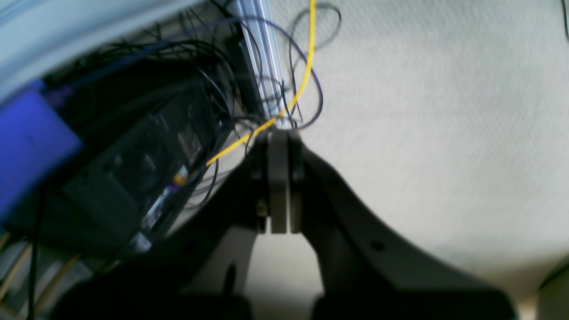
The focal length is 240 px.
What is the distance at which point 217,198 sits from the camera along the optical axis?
0.253 feet

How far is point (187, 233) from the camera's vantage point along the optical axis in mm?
63

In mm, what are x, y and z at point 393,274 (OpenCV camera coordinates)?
(22, 23, 50)

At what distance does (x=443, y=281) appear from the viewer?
0.05m

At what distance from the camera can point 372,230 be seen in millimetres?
63

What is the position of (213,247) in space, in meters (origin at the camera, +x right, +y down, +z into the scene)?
(-0.017, 0.021, 0.058)

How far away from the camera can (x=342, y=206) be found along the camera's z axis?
72 millimetres

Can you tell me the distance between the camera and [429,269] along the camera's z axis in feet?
0.17

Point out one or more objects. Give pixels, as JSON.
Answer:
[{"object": "metal rail", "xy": [262, 54]}, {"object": "yellow cable", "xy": [308, 67]}]

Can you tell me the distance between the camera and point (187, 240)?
0.06 m

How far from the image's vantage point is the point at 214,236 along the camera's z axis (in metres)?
0.06
